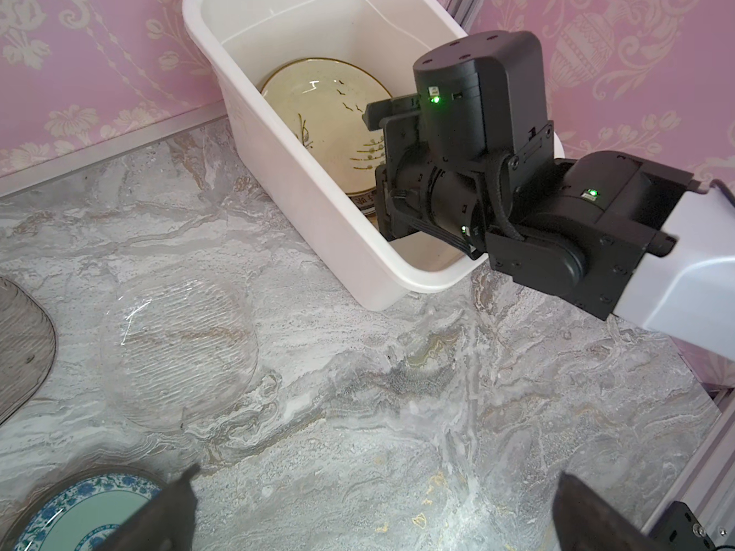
The white plastic bin near (266, 12) is positioned to the gripper's left.
As shown by the wrist cam, the gripper reaches the plate near (90, 502) in aim by moving down.
Relative to the jaws, the side-to-side position of the plate near (90, 502) is 10.1 inches left.
The plate near (90, 502) lies ahead of the gripper tips, along the gripper axis, by 6.3 inches.
Measured in the wrist cam image, the white plastic bin near (266, 12)'s vertical distance from the end effector's aim line is 5.9 inches up.
The distance between the lens and the white plastic bin near (266, 12) is 14.8 inches.
